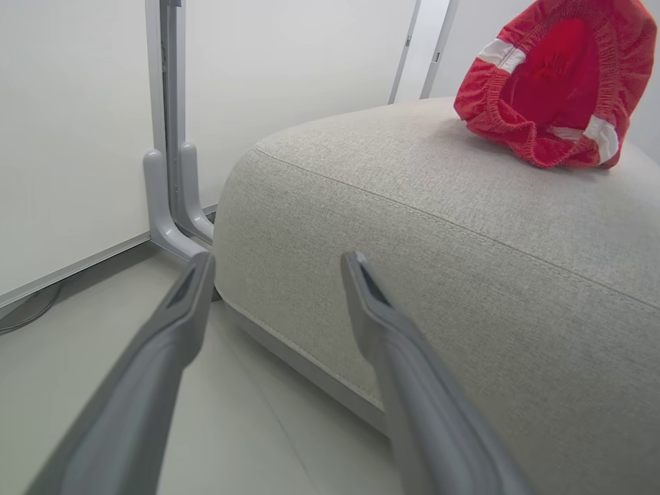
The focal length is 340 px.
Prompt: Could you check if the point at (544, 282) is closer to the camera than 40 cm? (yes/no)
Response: Yes.

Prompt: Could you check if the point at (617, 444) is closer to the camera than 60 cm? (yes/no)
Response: Yes.

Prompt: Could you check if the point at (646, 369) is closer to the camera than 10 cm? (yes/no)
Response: No.

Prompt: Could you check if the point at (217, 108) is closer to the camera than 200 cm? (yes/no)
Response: Yes.

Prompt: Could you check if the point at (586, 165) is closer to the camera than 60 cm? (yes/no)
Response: Yes.

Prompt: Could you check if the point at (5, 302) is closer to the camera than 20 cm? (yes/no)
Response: No.

